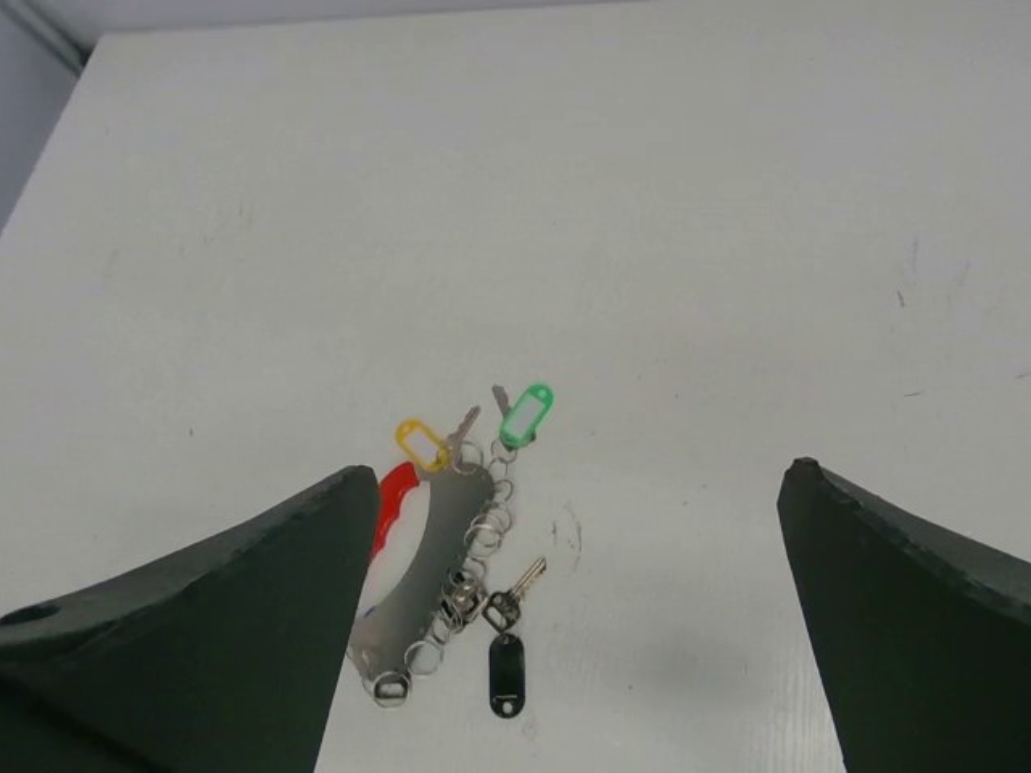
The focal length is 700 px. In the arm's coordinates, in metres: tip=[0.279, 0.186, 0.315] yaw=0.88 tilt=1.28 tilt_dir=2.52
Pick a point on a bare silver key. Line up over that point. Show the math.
Bare silver key: at (503, 604)
Where the gripper would land: (683, 607)
Offset right in the image ≈ -0.113 m
Offset up in the image ≈ 0.004 m
Image right, in the arm's axes = (cos(yaw), sin(yaw)) = (cos(0.88), sin(0.88)) = (0.637, 0.771)
Image up, in the arm's axes = (-sin(yaw), cos(yaw)) = (-0.771, 0.637)
Move = offset right × image right + offset up × image up = -0.113 × (0.637, 0.771) + 0.004 × (-0.771, 0.637) = (-0.075, -0.085) m
New position = tip + move = (0.279, 0.186) + (-0.075, -0.085) = (0.204, 0.101) m
Length of the move = √((-0.075)² + (-0.085)²) = 0.113 m
Lined up already (within 0.02 m)? 0.113 ≥ 0.02, so no
